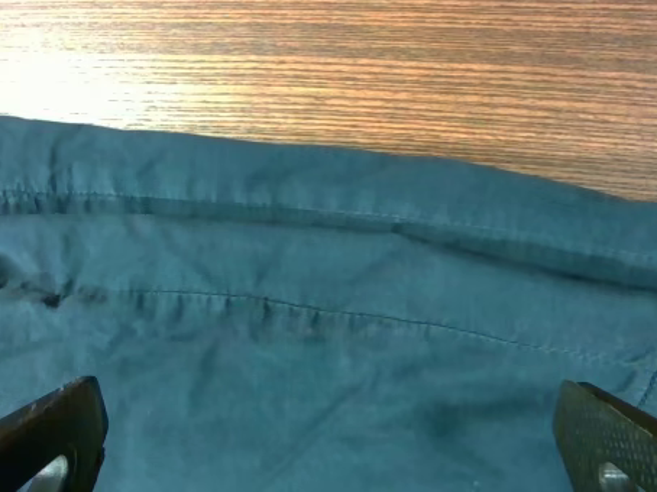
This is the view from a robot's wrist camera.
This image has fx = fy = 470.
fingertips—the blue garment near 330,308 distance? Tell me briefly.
The blue garment sits 87 millimetres from the gripper's fingertips.
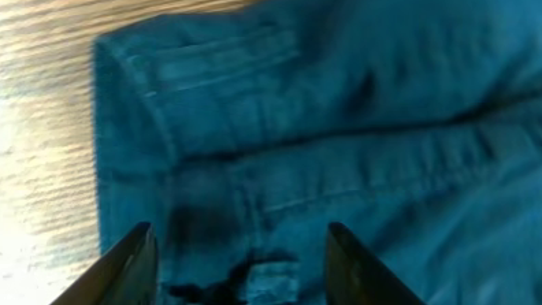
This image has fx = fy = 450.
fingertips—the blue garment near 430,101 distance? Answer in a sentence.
The blue garment near 430,101 sits 82 millimetres from the gripper's fingertips.
